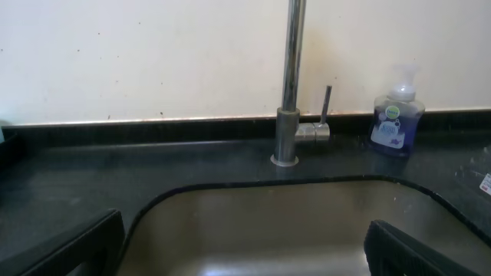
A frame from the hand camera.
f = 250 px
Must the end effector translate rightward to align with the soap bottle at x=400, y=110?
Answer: yep
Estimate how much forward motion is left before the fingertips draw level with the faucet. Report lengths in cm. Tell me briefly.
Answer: Estimated 29.4 cm.
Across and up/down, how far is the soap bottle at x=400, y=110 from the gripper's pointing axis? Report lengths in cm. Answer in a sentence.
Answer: Go 26.9 cm to the right and 8.7 cm down.
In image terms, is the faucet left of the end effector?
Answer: nope
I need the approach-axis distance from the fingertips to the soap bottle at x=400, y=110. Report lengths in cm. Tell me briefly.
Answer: 35.0 cm or so.
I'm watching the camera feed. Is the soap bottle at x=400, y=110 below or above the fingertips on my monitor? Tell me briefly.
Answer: The soap bottle at x=400, y=110 appears above the fingertips in the 2D image.
